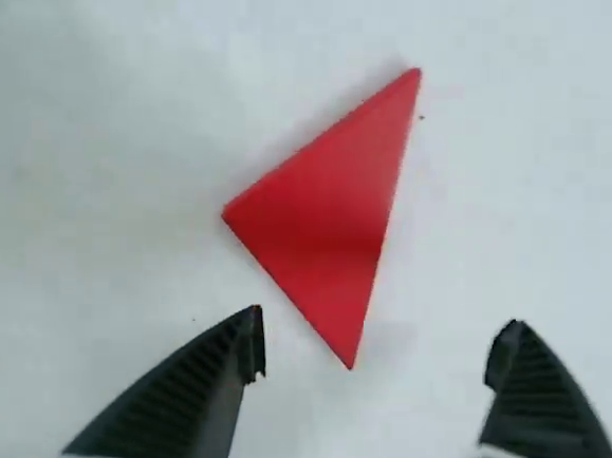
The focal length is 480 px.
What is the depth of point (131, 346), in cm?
16.6
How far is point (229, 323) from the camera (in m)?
0.12
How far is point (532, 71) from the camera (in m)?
0.13
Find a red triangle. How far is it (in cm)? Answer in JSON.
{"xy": [330, 226], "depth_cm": 14.3}
